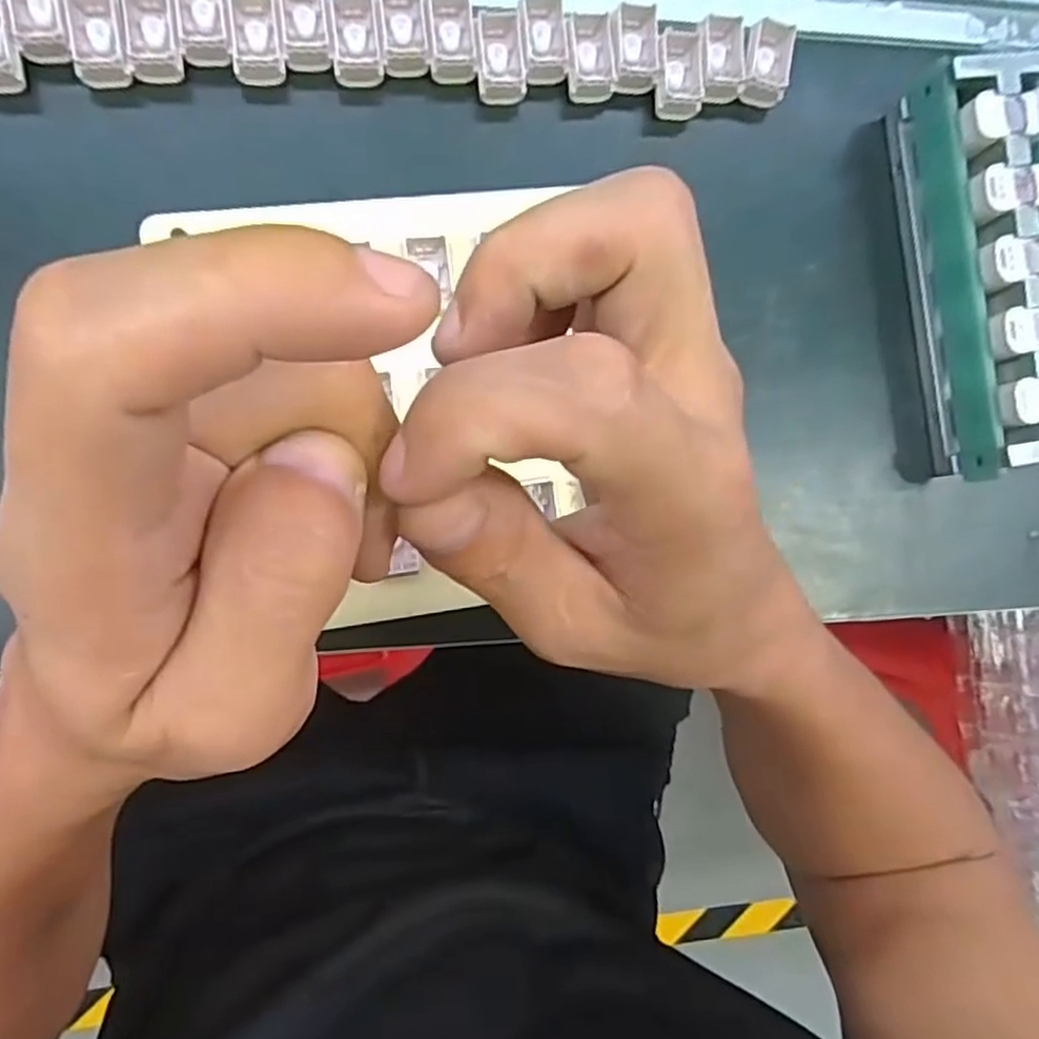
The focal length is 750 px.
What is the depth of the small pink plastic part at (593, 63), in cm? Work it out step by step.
Endpoints: (590, 13), (591, 104)
Actual size ≈ 4.3 cm
Apparent size = sqrt((591 - 590)^2 + (104 - 13)^2) = 91 px
Depth = focal length * actual size / apparent size = 750 * 4.3 / 91 = 35.4 cm
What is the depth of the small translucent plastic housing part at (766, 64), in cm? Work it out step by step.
Endpoints: (773, 20), (759, 109)
Actual size ≈ 4.4 cm
Apparent size = sqrt((773 - 759)^2 + (109 - 20)^2) = 90 px
Depth = focal length * actual size / apparent size = 750 * 4.4 / 90 = 36.7 cm
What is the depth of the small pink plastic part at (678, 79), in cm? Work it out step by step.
Endpoints: (684, 25), (676, 121)
Actual size ≈ 4.6 cm
Apparent size = sqrt((684 - 676)^2 + (121 - 25)^2) = 96 px
Depth = focal length * actual size / apparent size = 750 * 4.6 / 96 = 35.9 cm
